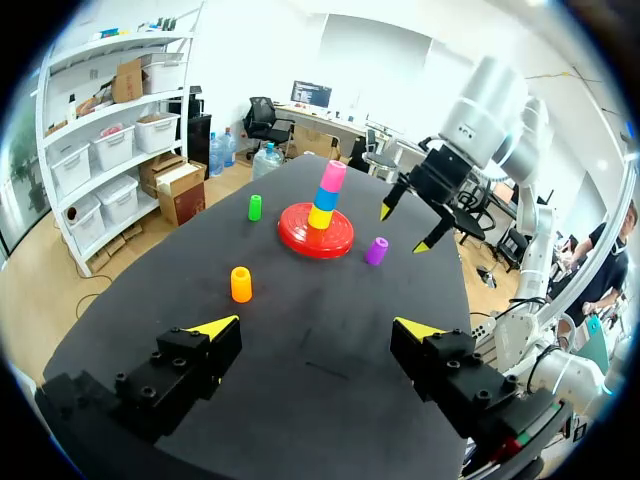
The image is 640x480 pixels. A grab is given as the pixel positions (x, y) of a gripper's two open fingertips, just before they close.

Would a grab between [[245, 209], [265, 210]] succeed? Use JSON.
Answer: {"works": true}

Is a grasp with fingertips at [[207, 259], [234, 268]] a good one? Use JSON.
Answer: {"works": false, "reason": "misses"}

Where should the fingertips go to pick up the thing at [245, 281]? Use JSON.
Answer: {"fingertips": [[225, 287], [257, 286]]}

